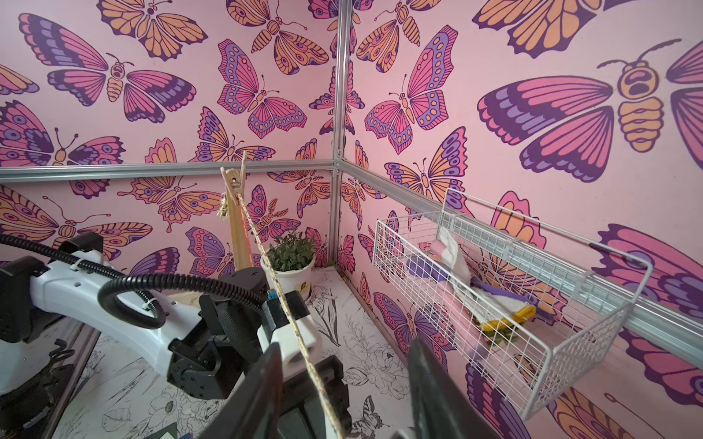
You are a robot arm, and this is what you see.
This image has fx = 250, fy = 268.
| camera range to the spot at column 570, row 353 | 22 cm. |
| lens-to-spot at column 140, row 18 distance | 59 cm. |
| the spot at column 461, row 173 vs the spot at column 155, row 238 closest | The spot at column 461, row 173. |
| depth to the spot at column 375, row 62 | 67 cm. |
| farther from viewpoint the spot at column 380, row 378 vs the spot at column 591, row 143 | The spot at column 380, row 378. |
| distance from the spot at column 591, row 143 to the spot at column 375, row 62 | 52 cm. |
